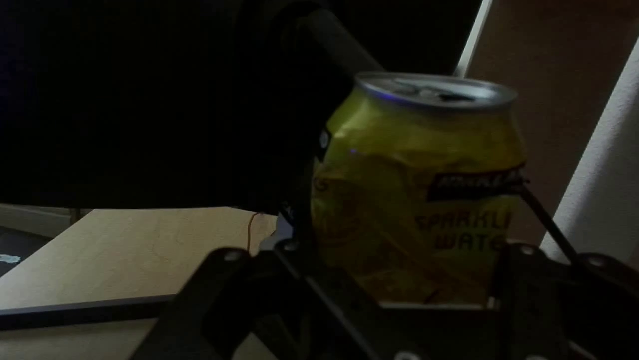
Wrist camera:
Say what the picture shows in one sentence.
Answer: The picture shows a crumpled yellow can at a dark gripper, with a pale wooden surface and a big black object behind it.
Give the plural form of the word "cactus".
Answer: The plural of "cactus" is "cacti", though "cactuses" is also accepted.
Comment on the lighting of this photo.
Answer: The photo is dim, with the black areas losing nearly all their detail.
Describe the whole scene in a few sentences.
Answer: A dented yellow drink can labelled as sparkling water stands upright close to the camera, with dark gripper parts along the bottom of the view. Behind it are a light wooden surface and a large black shape filling the upper left. A brown panel and a pale vertical surface are visible on the right.
Of the two, the can at (419, 159) and the spot at (133, 291), which is closest to the camera?
Answer: The can at (419, 159).
Between the spot at (431, 136) and the spot at (20, 226), which is at greater depth?
Answer: The spot at (20, 226).
